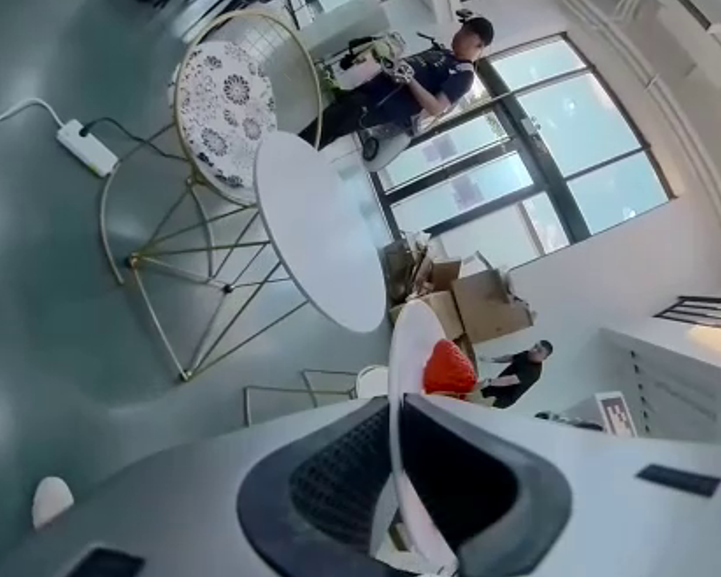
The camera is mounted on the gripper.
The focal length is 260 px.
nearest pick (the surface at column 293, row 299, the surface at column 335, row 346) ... the surface at column 293, row 299
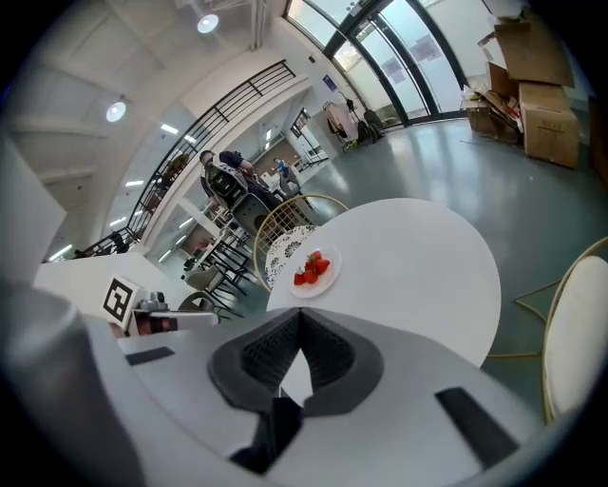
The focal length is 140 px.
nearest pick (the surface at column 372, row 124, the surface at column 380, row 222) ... the surface at column 380, row 222
